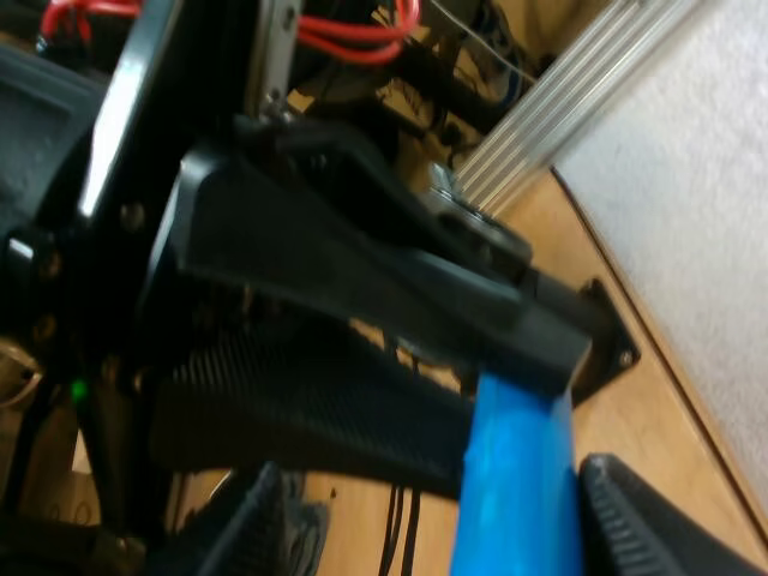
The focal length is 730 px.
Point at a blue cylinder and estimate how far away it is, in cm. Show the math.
Position in the image: (519, 504)
Edges: (465, 475), (574, 475)
Size in the image = 574 - 465 = 109 px
Actual size ≈ 1.7 cm
Distance from the camera = focal length · actual size / size in the image = 730 · 1.7 / 109 = 11.4 cm
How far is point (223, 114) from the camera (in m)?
0.148
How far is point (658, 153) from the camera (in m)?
0.534
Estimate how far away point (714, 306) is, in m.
0.451
